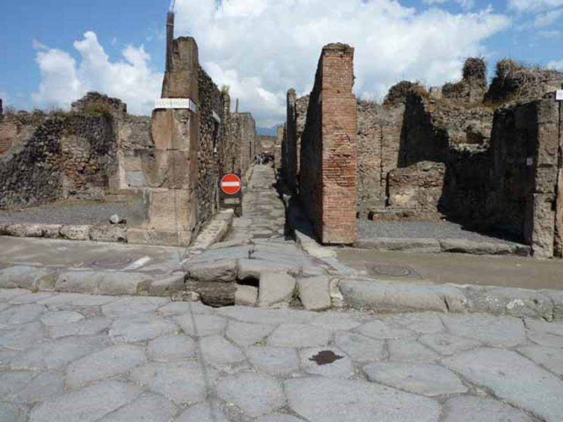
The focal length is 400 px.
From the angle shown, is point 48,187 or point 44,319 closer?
point 44,319

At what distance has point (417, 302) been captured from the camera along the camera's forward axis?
13.7 feet

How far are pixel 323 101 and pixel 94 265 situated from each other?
4186 millimetres

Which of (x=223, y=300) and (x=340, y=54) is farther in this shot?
(x=340, y=54)

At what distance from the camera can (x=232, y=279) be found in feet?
15.1

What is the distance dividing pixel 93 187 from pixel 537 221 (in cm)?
1516

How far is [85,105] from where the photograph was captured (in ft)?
59.3

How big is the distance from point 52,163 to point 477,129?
14883 millimetres

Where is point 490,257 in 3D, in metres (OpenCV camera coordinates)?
(3.30, 0.73, 6.36)

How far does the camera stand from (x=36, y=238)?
6.94 m

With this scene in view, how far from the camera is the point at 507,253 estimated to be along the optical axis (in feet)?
21.5

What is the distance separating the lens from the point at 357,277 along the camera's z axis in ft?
15.8

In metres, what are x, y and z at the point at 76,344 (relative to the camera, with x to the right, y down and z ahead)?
(-1.67, 1.08, 3.28)

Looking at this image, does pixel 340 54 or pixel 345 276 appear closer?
pixel 345 276

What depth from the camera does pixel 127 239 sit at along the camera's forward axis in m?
6.73

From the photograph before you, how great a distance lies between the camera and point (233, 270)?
4.62 metres

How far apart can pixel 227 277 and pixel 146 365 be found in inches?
68.8

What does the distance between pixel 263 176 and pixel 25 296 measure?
909 inches

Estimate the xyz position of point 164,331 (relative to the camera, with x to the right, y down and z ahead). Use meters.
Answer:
(-1.03, 1.06, 3.55)

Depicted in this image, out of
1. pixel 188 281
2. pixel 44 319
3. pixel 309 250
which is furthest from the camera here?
pixel 309 250

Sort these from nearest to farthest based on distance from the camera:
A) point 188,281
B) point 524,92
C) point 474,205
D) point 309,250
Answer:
point 188,281, point 309,250, point 474,205, point 524,92

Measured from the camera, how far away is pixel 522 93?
1282cm

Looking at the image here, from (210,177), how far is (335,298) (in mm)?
6027
